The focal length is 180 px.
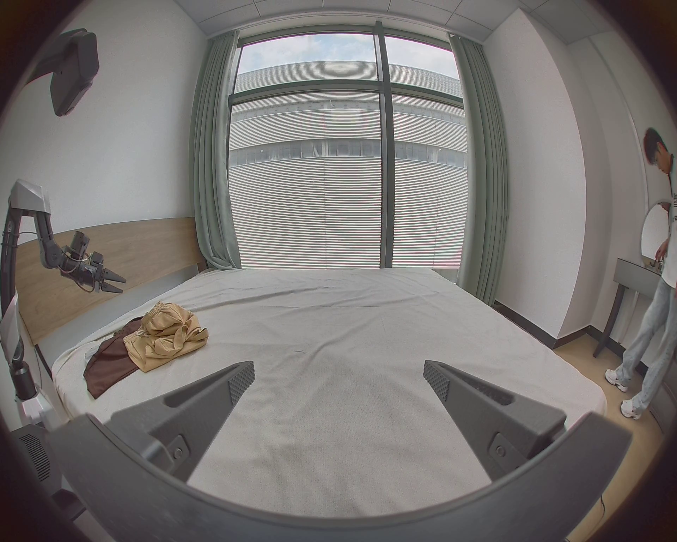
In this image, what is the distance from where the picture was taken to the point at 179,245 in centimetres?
111.2

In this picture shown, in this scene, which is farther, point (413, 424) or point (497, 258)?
point (497, 258)

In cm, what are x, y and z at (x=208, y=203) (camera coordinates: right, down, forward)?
(-106.1, -56.1, 124.5)

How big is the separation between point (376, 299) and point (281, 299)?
477 mm

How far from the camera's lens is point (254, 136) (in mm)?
1271

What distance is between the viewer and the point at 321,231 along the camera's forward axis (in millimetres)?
1522

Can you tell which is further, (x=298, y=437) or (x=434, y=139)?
(x=434, y=139)

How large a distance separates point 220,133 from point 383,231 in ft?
5.294

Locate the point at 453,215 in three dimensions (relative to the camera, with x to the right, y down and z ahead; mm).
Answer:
(1002, -488, 1390)

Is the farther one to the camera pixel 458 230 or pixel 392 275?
pixel 458 230

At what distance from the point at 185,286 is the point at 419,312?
142.3 cm

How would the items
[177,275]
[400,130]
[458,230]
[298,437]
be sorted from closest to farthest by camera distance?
[298,437] → [177,275] → [400,130] → [458,230]

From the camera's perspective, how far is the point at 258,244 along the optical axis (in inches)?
59.67

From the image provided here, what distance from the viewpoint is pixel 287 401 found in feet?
1.177

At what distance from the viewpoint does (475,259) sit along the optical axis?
4.443 feet

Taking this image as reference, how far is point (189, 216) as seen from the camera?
124.7 centimetres

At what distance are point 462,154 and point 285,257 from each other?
6.040ft

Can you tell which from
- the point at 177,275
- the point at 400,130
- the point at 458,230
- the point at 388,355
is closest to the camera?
the point at 388,355

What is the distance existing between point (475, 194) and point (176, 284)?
2.471m

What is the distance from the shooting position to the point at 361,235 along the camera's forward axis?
1552mm

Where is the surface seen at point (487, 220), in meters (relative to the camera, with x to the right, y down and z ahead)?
(1.280, -0.443, 1.267)

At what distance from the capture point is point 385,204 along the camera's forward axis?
1388 mm

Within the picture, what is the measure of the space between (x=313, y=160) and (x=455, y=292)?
1432 mm
